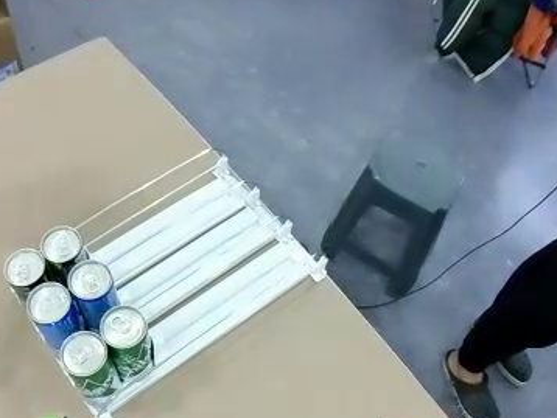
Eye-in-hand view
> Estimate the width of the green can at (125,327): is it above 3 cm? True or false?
True.
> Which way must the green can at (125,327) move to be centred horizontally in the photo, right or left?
Right.
